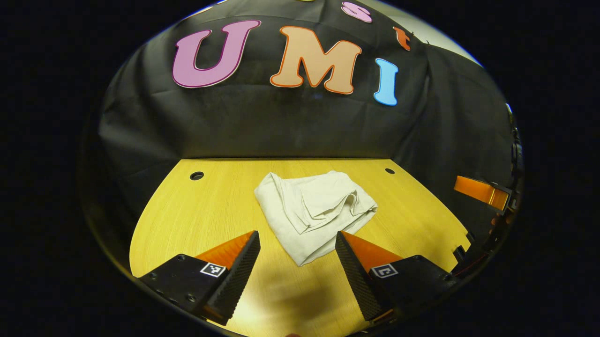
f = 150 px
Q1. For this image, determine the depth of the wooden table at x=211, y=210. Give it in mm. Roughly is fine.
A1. About 310 millimetres.

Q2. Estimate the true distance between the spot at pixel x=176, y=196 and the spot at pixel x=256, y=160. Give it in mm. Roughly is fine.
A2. About 314 millimetres.

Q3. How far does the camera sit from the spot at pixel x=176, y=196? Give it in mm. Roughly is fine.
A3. About 316 millimetres.

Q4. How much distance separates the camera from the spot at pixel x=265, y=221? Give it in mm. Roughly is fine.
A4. About 320 millimetres.

